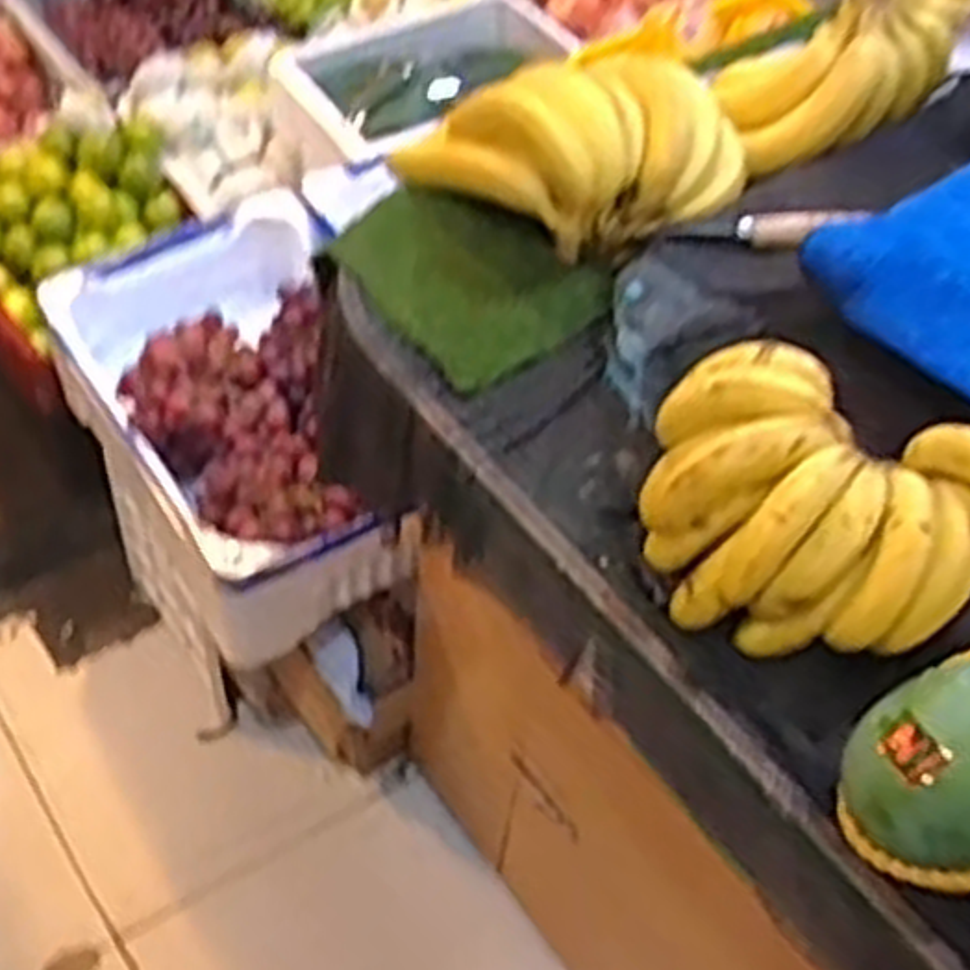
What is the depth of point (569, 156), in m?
0.99
